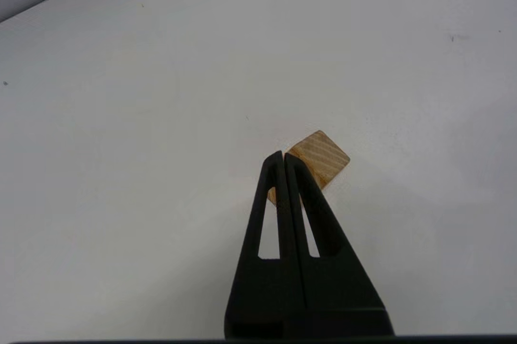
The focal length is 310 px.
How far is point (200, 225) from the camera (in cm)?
17.2
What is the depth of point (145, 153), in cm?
18.0
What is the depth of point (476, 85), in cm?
17.9
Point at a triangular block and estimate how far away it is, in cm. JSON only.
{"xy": [320, 156], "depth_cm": 17.4}
